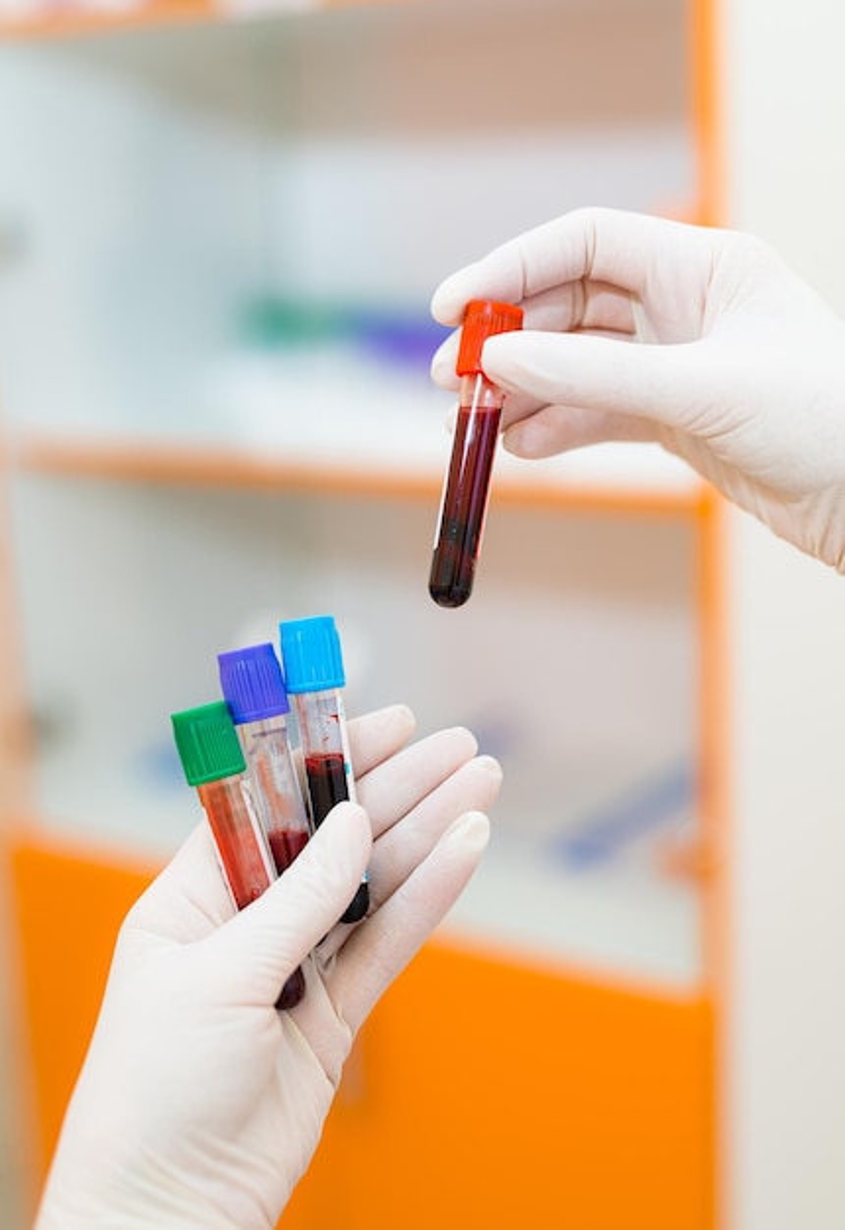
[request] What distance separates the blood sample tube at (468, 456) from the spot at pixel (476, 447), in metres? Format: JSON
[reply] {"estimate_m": 0.004}
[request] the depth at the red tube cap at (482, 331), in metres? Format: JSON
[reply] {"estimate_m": 0.594}
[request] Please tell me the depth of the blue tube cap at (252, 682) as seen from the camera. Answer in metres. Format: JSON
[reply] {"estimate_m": 0.554}
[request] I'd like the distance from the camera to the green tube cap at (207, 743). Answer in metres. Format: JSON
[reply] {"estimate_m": 0.545}
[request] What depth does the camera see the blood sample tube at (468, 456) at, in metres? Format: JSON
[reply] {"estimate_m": 0.587}
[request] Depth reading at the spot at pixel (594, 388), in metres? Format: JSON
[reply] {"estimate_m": 0.583}
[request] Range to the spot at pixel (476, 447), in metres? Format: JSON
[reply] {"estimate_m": 0.589}
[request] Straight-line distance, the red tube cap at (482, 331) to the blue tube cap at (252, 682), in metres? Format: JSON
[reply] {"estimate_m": 0.119}
